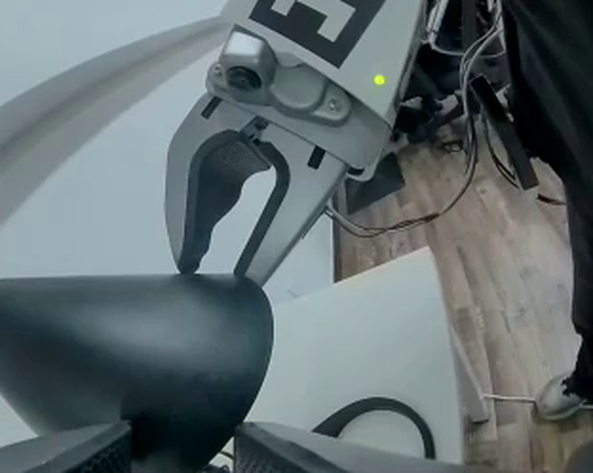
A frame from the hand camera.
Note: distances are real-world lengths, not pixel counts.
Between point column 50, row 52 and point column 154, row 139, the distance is 472 millimetres.
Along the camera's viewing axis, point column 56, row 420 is 77 millimetres out.
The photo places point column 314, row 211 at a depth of 155 millimetres.
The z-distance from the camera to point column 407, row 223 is 1701 millimetres.
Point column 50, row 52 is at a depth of 570 millimetres.
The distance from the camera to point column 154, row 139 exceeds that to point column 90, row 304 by 876 millimetres.
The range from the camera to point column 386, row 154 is 2191 millimetres.
